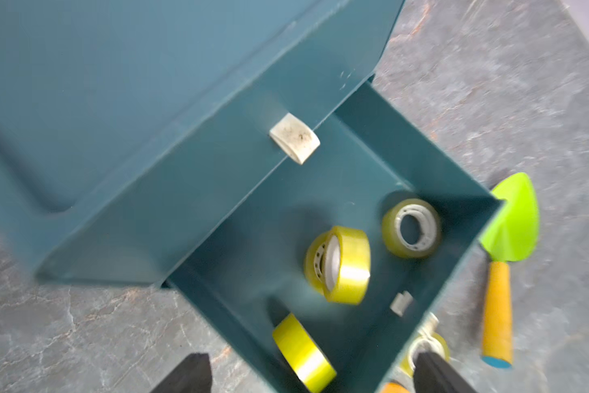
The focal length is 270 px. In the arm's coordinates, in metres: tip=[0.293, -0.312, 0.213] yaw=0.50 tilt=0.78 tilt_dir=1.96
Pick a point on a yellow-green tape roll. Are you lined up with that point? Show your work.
Yellow-green tape roll: pixel (300, 350)
Spot straight below the gripper: (295, 342)
Offset right in the picture ≈ 0.003 m
Offset up in the picture ≈ -0.004 m
Picture right, in the arm's axes = (cos(yaw), sin(yaw)) = (cos(0.50), sin(0.50)) = (0.878, 0.479)
Picture up, in the arm's axes = (-sin(yaw), cos(yaw)) = (-0.479, 0.878)
Move = offset right × picture right + offset up × picture up = 0.003 × (0.878, 0.479) + (-0.004) × (-0.479, 0.878) = (0.005, -0.002) m
Goal = tip + move = (0.293, -0.312) + (0.005, -0.002) = (0.298, -0.314) m
Length of the move = √(0.005² + (-0.002)²) = 0.005 m
Lined up (within 0.02 m)? 0.005 < 0.02, so yes
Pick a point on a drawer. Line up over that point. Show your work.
Drawer: pixel (375, 162)
Spot straight below the gripper: (295, 342)
Offset right in the picture ≈ 0.073 m
Offset up in the picture ≈ 0.134 m
Picture right, in the arm's axes = (cos(yaw), sin(yaw)) = (cos(0.50), sin(0.50)) = (0.878, 0.479)
Picture up, in the arm's axes = (-sin(yaw), cos(yaw)) = (-0.479, 0.878)
Move = offset right × picture right + offset up × picture up = 0.073 × (0.878, 0.479) + 0.134 × (-0.479, 0.878) = (0.000, 0.153) m
Goal = tip + move = (0.293, -0.312) + (0.000, 0.153) = (0.293, -0.159) m
Length of the move = √(0.000² + 0.153²) = 0.153 m
Lined up before moving (within 0.02 m)? 0.153 ≥ 0.02, so no
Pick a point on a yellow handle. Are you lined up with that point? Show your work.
Yellow handle: pixel (497, 318)
Spot straight below the gripper: (295, 342)
Offset right in the picture ≈ 0.206 m
Offset up in the picture ≈ 0.007 m
Picture right, in the arm's axes = (cos(yaw), sin(yaw)) = (cos(0.50), sin(0.50)) = (0.878, 0.479)
Picture up, in the arm's axes = (-sin(yaw), cos(yaw)) = (-0.479, 0.878)
Move = offset right × picture right + offset up × picture up = 0.206 × (0.878, 0.479) + 0.007 × (-0.479, 0.878) = (0.178, 0.105) m
Goal = tip + move = (0.293, -0.312) + (0.178, 0.105) = (0.471, -0.207) m
Length of the move = √(0.178² + 0.105²) = 0.207 m
Lined up (within 0.02 m)? 0.207 ≥ 0.02, so no
